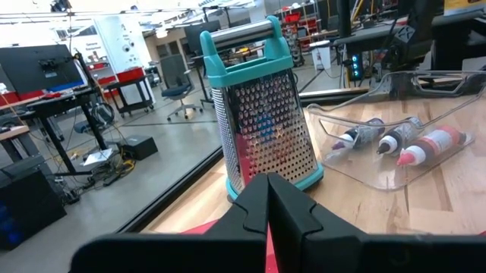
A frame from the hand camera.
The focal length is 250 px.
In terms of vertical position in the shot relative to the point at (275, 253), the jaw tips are further up.
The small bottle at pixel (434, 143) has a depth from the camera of 39.0 centimetres.
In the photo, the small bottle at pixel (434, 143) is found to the right of the gripper.
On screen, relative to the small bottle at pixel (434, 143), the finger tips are lower.
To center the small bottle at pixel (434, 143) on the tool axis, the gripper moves 29.3 centimetres right and 8.5 centimetres down.
